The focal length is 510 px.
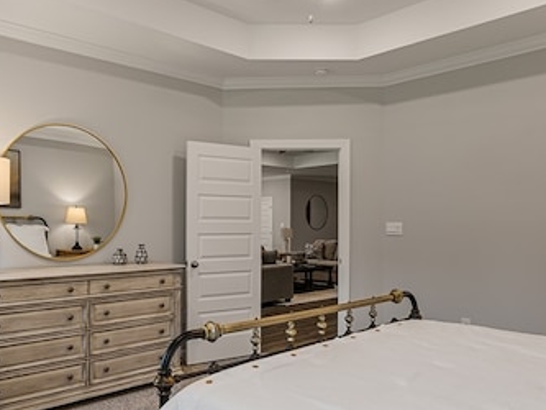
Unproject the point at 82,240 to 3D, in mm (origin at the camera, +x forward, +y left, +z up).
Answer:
(3836, 1483, -275)

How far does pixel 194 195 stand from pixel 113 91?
3.58 feet

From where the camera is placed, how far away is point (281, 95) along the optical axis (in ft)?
15.9

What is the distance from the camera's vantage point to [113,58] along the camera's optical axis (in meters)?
4.03

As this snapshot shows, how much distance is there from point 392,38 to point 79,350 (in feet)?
10.9

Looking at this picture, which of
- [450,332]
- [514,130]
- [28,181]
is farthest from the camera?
[514,130]

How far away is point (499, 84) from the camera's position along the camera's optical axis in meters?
4.24

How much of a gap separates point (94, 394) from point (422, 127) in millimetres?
3496

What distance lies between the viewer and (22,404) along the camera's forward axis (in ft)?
9.83

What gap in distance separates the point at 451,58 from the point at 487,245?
5.22ft

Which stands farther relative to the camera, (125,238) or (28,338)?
(125,238)

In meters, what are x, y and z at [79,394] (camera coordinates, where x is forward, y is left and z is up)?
(3.27, 1.29, -1.26)

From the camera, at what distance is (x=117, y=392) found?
3.55 metres

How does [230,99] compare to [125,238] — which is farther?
[230,99]

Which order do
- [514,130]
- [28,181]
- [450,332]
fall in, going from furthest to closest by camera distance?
[514,130] > [28,181] > [450,332]

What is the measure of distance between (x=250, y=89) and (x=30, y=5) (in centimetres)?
218

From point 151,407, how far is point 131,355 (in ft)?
1.39

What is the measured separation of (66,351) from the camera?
3.21m

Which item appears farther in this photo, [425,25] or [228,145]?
[228,145]

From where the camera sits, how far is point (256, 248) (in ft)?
15.4

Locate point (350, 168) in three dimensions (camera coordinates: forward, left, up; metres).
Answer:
(4.85, -0.71, 0.35)

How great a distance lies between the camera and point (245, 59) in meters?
4.24

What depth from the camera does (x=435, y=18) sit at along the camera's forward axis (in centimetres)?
391
